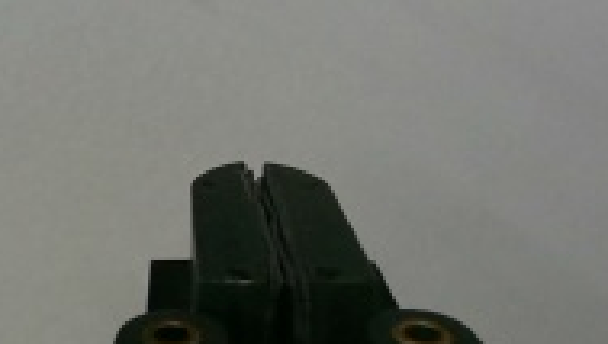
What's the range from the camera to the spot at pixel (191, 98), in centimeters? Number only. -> 22.4
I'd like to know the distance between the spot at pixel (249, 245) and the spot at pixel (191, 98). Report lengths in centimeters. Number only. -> 14.6
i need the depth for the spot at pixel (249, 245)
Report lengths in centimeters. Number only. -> 8.5
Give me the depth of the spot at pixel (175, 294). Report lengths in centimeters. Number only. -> 8.7
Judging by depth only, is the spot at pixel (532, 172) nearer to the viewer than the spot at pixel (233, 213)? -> No.
